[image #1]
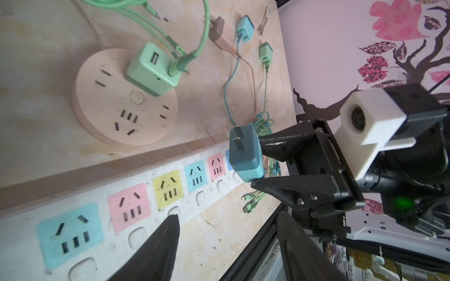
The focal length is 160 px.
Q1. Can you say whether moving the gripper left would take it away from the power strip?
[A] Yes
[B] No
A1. [B]

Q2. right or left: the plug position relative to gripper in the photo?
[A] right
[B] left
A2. [B]

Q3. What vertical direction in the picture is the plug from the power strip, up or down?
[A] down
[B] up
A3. [B]

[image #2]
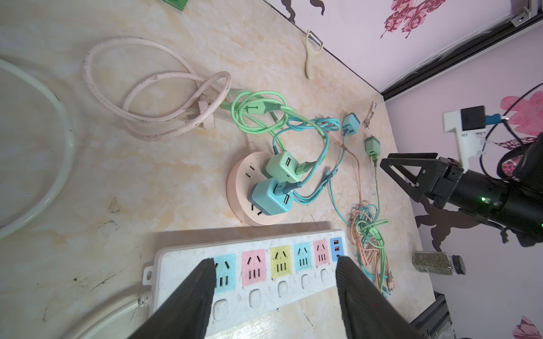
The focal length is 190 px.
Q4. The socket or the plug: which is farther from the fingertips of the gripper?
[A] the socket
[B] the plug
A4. [A]

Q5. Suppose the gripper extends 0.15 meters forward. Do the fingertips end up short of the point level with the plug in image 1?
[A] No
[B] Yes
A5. [A]

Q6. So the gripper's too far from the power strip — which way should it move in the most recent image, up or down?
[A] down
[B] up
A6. [A]

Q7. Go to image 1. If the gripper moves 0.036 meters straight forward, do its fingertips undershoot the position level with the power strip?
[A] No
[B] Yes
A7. [A]

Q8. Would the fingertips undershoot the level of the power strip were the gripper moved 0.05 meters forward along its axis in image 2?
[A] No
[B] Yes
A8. [B]

